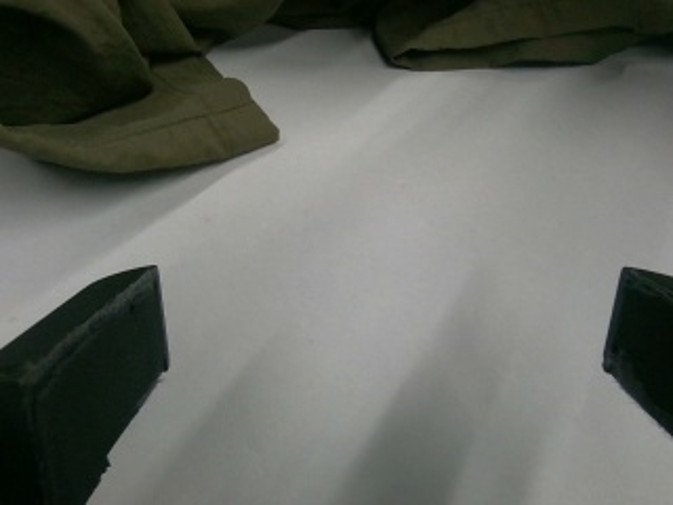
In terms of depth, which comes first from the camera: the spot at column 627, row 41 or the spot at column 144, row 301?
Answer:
spot at column 144, row 301
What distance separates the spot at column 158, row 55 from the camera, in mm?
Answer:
195
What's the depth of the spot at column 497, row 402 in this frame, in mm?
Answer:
135
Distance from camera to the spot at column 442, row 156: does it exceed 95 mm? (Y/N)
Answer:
Y
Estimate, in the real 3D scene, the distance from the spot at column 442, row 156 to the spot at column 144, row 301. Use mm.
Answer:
149
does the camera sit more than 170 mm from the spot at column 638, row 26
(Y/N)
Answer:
Y
